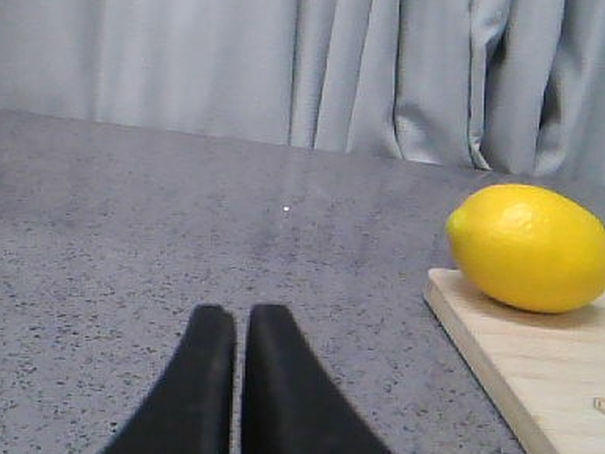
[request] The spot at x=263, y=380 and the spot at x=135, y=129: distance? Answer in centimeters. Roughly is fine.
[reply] Around 68 cm
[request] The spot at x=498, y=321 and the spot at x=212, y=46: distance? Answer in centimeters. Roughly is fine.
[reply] Around 44 cm
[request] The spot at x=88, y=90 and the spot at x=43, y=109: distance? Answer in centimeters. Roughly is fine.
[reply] Around 5 cm
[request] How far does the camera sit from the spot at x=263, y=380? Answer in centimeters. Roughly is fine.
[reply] Around 9 cm
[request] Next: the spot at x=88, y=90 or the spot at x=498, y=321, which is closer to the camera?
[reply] The spot at x=498, y=321
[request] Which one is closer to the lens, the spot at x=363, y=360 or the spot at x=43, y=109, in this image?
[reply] The spot at x=363, y=360
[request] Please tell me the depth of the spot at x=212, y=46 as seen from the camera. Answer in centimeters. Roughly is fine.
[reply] Around 74 cm
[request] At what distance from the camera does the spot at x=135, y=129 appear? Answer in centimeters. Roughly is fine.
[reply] Around 75 cm
